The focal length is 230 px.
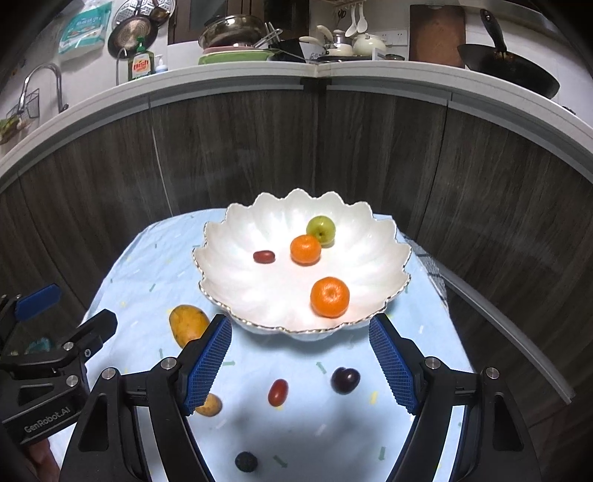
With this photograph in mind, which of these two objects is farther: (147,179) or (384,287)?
(147,179)

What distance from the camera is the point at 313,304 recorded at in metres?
0.262

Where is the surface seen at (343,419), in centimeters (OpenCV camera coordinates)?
(4.3, 15.9, 17.5)

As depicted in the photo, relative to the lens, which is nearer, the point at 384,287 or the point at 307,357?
the point at 307,357

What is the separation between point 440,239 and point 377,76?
1.188 ft

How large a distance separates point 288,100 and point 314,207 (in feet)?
1.125

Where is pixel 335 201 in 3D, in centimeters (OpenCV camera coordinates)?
(6.3, -9.2, 38.6)

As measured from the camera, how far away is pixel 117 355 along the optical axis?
204 millimetres

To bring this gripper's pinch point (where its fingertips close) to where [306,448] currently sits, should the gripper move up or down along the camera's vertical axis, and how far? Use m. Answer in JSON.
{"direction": "down", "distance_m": 0.140}

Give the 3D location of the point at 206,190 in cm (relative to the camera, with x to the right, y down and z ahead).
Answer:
(-23.7, -16.3, 52.8)

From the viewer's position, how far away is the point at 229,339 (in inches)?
4.37

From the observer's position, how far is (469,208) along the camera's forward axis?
1.047ft

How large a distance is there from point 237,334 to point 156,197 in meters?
0.411

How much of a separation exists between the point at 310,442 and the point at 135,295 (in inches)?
12.28

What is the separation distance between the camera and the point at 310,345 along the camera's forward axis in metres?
0.244

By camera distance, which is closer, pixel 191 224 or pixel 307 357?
pixel 307 357

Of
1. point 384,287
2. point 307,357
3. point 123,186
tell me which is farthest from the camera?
point 123,186

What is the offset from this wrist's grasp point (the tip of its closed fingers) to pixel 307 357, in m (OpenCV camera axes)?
(0.007, 0.076, 0.103)

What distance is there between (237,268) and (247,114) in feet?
1.290

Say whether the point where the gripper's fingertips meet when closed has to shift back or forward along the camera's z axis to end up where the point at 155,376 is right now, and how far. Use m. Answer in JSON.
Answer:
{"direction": "back", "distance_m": 0.067}

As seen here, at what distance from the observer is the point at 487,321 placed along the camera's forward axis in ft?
1.091

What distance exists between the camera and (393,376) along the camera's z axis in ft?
0.262

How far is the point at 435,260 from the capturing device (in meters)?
0.427

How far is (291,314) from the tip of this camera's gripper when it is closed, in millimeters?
146

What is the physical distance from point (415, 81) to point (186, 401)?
0.498 m

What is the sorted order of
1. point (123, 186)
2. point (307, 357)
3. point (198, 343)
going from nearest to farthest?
point (198, 343) < point (307, 357) < point (123, 186)

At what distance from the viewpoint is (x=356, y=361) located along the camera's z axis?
22.5 cm
